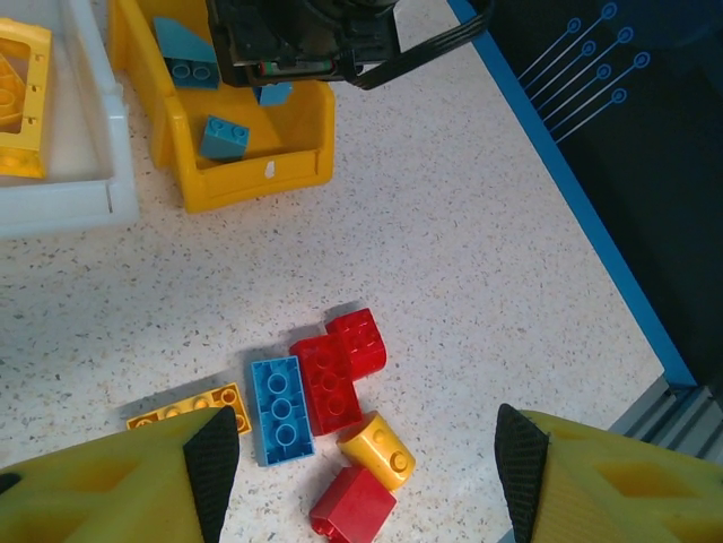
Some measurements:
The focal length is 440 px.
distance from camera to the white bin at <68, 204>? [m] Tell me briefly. The depth of the white bin at <68, 204> is 0.249 metres.
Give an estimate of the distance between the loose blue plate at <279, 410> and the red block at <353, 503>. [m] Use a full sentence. The loose blue plate at <279, 410> and the red block at <353, 503> sit about 0.072 metres from each other.
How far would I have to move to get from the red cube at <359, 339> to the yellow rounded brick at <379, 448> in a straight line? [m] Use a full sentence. As the crow flies, the red cube at <359, 339> to the yellow rounded brick at <379, 448> is 0.076 metres.
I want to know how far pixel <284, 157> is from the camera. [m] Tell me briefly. Measured from the camera, pixel <284, 157> is 0.324 metres away.
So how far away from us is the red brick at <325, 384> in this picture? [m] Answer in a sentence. The camera's distance to the red brick at <325, 384> comes out to 0.300 metres.
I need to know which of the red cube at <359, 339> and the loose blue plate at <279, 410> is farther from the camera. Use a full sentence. From the camera's viewpoint, the farther of the red cube at <359, 339> and the loose blue plate at <279, 410> is the red cube.
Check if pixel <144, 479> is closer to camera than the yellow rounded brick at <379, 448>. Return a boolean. true
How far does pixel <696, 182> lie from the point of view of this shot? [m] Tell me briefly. The photo places pixel <696, 182> at a depth of 0.502 metres.
